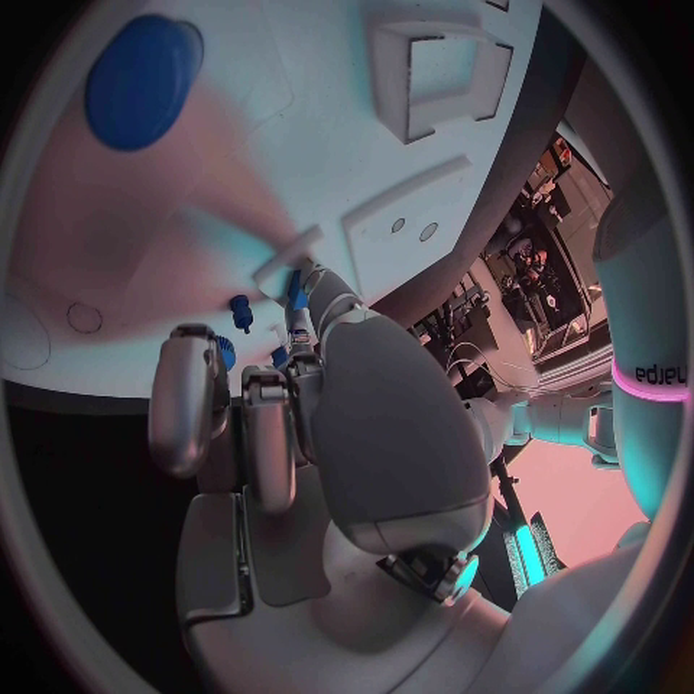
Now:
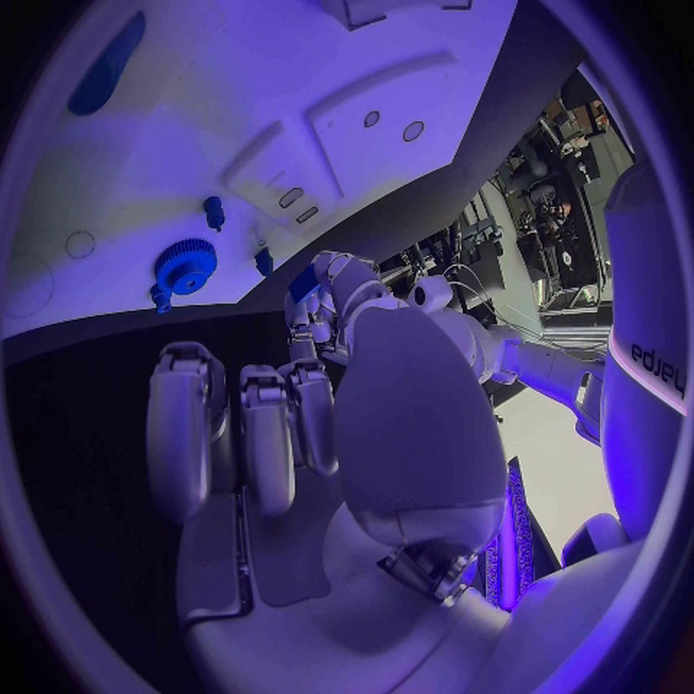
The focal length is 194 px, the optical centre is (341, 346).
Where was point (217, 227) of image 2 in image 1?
[245, 328]
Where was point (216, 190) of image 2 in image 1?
[244, 289]
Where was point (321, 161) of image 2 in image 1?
[348, 265]
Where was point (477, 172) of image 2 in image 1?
[470, 252]
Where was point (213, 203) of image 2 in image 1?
[240, 302]
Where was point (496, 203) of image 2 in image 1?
[479, 269]
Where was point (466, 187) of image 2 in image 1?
[460, 267]
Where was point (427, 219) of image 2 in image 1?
[425, 302]
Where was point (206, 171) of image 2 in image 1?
[237, 268]
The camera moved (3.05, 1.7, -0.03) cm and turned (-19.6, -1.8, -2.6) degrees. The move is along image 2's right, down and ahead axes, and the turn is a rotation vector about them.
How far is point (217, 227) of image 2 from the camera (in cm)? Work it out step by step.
Match in image 1: (245, 328)
Lens distortion: too large to triangulate
Depth by eye ≈ 11.8 cm
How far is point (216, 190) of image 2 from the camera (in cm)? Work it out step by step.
Match in image 1: (244, 289)
Lens distortion: too large to triangulate
Depth by eye ≈ 10.7 cm
